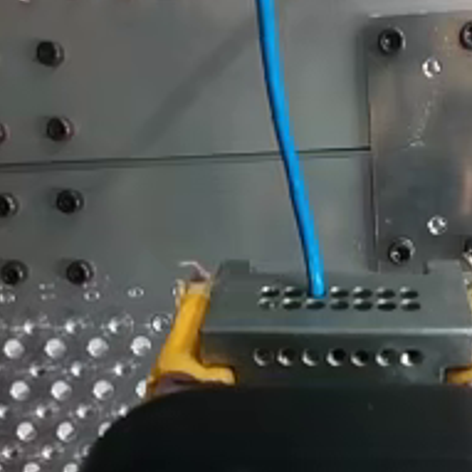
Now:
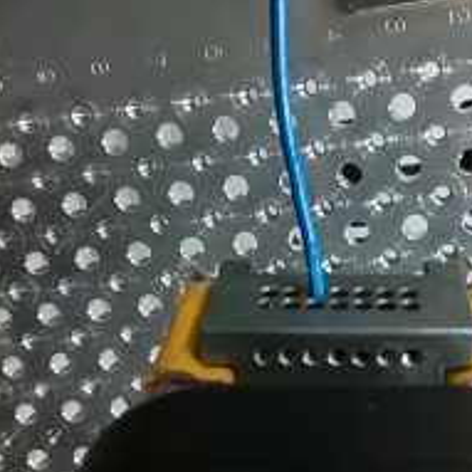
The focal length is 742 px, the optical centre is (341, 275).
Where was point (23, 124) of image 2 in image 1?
[112, 327]
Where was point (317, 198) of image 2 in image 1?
hidden
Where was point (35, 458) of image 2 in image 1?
out of view
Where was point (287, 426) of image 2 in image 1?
on the gripper
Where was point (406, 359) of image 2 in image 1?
moved
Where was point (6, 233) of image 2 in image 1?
[86, 406]
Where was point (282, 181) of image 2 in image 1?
hidden
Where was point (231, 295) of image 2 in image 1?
on the gripper
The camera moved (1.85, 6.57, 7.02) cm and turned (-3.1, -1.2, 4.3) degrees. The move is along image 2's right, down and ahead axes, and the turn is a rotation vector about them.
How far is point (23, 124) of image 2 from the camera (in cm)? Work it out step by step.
Match in image 1: (112, 327)
Lens distortion: small
Corrected for the turn = (112, 327) rotated by (3.1, 1.2, -4.3) degrees = (133, 303)
Shift in y = 303 - 124 = 179 px
Pixels from centre = 303 - 275 = 28 px
Depth = (focal length * move down - pixels from centre * move ahead) / shift = (742 * 6.57 - 28 * 7.02) / 179 = (4874.94 - 196.56) / 179 = 4678.38 / 179 = 26.1 cm
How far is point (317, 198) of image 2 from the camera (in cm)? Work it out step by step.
Match in image 1: hidden, so can't triangulate
Depth: about 26.1 cm
